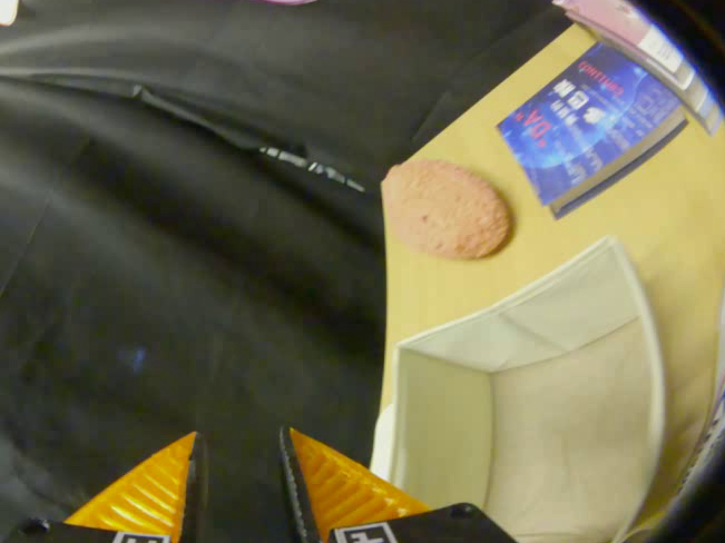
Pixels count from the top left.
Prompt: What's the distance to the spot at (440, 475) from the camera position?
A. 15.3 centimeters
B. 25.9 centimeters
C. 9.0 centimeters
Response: B

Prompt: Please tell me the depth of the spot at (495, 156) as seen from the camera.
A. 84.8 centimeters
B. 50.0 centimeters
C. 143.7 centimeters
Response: B

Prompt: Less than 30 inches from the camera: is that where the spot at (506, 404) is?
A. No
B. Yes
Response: B

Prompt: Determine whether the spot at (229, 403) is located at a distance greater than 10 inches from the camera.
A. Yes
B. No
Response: A

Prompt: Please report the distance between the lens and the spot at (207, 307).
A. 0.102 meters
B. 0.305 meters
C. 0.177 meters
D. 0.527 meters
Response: D

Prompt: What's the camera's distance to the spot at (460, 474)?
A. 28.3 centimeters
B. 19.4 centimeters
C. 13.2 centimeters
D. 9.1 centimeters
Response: A

